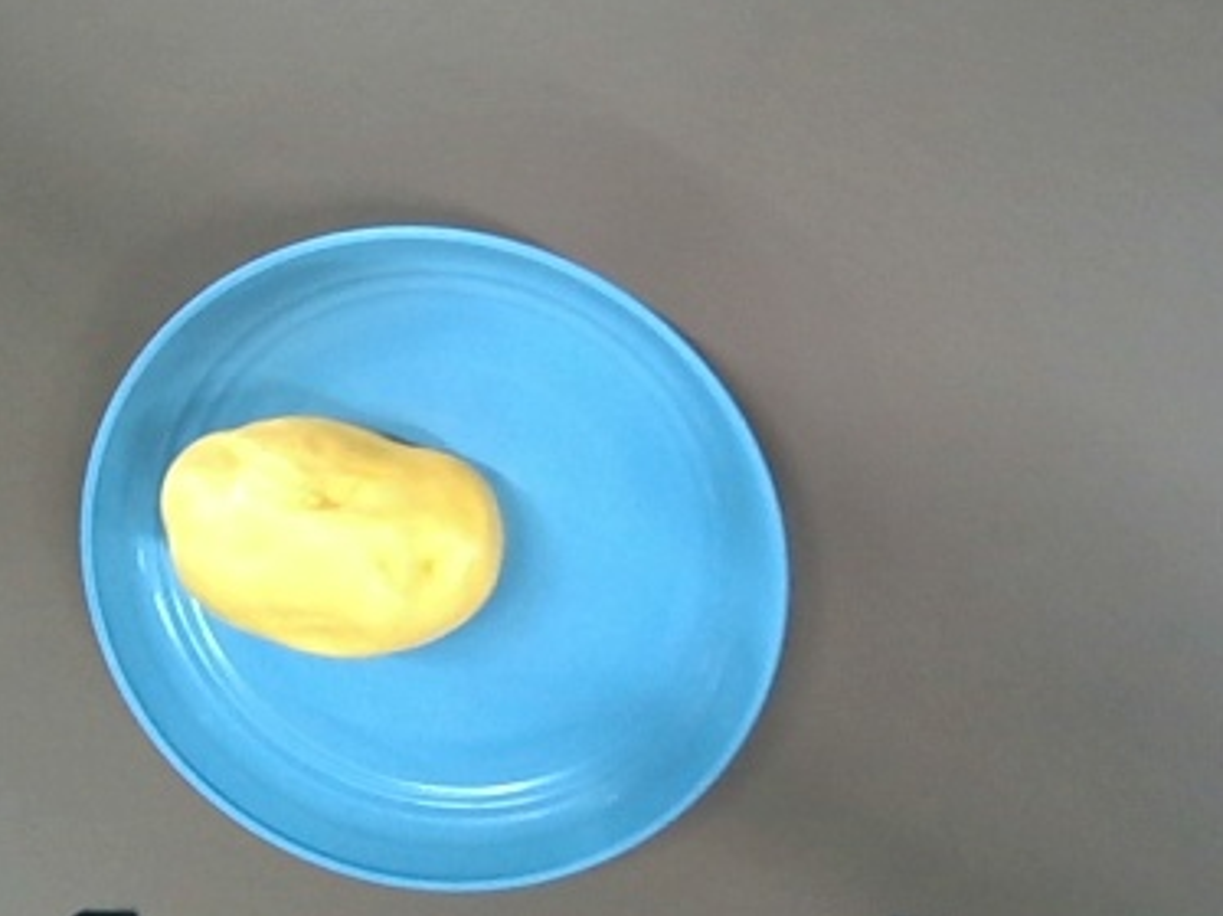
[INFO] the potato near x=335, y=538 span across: 6.1 cm.
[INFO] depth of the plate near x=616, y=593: 36.5 cm.
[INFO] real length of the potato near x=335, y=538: 9.1 cm.
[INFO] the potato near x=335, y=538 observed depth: 31.9 cm.
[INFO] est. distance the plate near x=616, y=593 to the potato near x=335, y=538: 8.7 cm.
